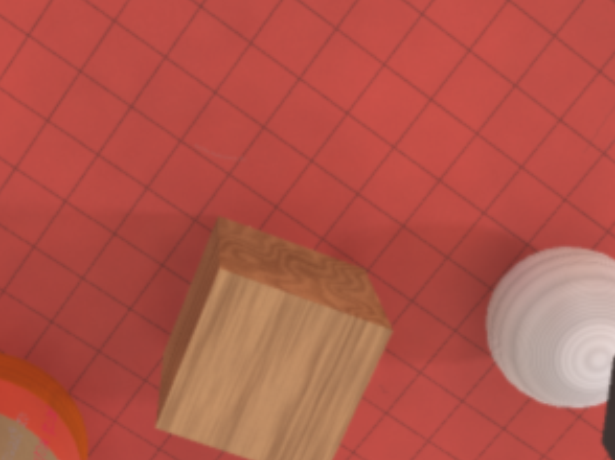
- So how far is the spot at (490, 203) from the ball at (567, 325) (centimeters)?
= 4.3
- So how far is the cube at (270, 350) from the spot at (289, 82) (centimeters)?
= 6.9
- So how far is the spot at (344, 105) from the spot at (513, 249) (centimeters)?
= 6.0
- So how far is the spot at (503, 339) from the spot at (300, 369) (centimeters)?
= 5.3
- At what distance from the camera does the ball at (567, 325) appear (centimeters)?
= 23.1
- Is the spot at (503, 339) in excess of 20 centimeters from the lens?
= yes
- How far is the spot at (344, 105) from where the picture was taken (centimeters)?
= 24.8
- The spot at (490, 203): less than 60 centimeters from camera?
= yes
